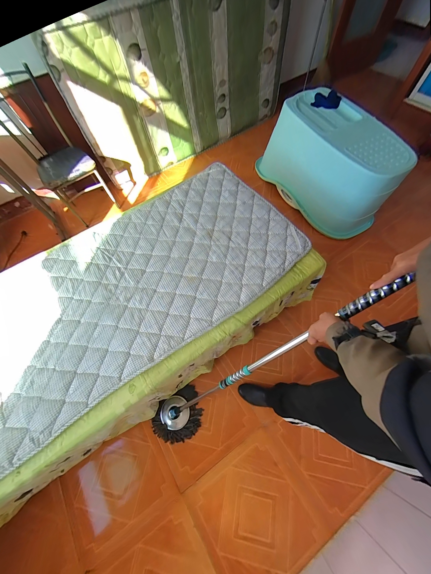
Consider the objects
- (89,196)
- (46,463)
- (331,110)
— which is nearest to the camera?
(46,463)

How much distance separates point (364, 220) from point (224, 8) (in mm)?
1819

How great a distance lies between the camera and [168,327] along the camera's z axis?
898mm

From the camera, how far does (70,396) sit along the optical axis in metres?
0.793

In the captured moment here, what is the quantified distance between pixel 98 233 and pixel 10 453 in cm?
99.9

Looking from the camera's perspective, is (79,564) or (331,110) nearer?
(79,564)

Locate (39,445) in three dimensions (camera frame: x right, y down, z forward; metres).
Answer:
(-0.635, 0.571, 0.726)

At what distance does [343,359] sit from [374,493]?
1.027 metres

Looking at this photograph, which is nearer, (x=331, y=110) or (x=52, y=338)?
(x=52, y=338)

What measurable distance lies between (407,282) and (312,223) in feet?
4.216

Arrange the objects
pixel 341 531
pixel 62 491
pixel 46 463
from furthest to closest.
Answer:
pixel 62 491
pixel 341 531
pixel 46 463

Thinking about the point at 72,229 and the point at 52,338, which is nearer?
the point at 52,338

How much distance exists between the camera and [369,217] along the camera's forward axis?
144.2cm

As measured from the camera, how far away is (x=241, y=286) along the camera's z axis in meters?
0.967

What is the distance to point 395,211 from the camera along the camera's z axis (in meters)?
1.643

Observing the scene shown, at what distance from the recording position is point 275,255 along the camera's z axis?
1.021 m

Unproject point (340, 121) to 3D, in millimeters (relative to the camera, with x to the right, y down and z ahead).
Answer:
(855, -1132, 1374)

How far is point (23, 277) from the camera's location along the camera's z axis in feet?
3.398

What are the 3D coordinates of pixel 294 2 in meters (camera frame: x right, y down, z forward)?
(0.642, -2.309, 1.633)

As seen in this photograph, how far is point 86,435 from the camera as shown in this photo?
0.753 meters

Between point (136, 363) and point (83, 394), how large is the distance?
22.3 cm

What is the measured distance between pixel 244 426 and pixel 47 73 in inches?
91.77

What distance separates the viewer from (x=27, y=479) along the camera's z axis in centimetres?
70.6
